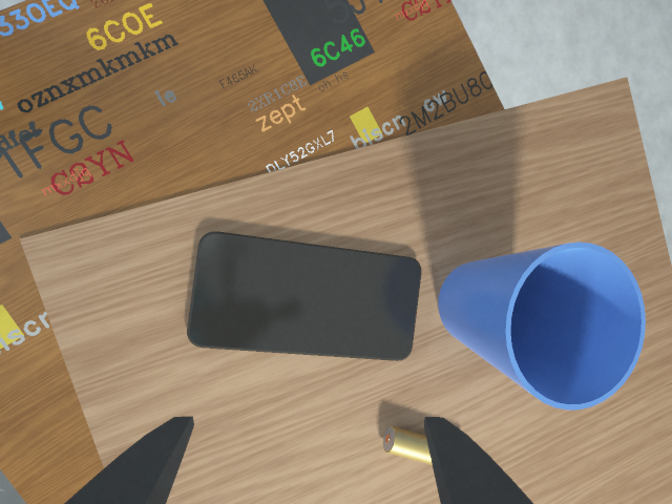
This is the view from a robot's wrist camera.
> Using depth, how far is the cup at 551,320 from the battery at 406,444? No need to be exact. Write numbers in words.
thirteen centimetres
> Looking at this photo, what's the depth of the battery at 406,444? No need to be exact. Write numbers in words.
twenty-nine centimetres
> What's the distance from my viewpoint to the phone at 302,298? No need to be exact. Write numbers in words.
twenty-eight centimetres
